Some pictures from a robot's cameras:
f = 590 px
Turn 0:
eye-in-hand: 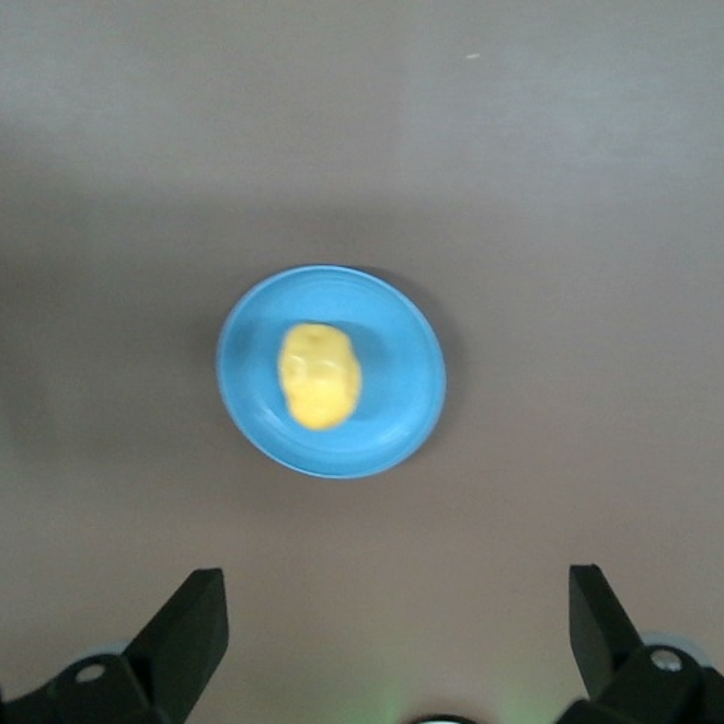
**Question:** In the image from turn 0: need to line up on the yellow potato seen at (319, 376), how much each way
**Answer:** Just 8.2 centimetres left and 1.3 centimetres up.

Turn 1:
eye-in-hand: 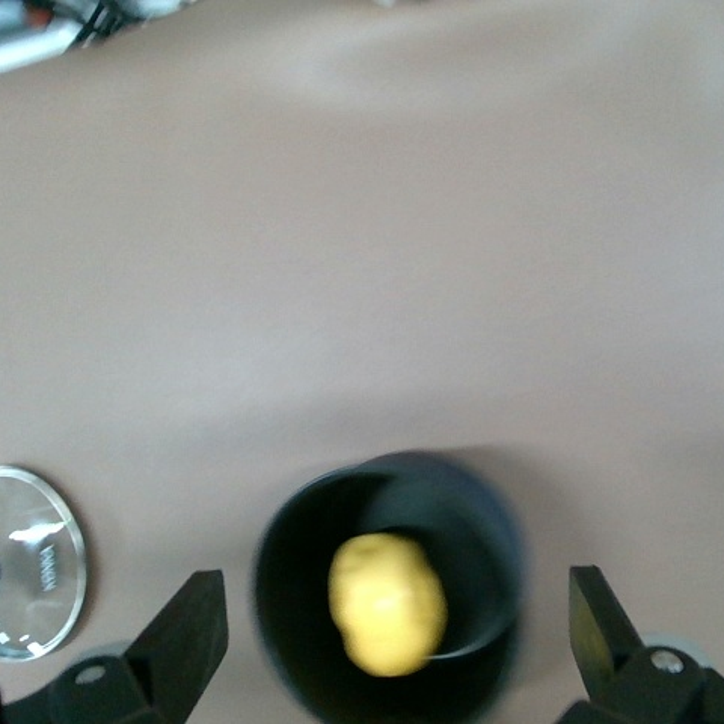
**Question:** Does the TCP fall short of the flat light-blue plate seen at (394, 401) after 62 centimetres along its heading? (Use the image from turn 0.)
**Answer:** No.

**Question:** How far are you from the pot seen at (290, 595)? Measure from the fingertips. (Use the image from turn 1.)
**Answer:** That's about 26.1 centimetres.

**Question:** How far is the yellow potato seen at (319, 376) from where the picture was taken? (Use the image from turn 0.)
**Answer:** The depth is 47.8 centimetres.

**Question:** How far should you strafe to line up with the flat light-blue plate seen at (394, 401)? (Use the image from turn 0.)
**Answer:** 2.4 centimetres left, more or less.

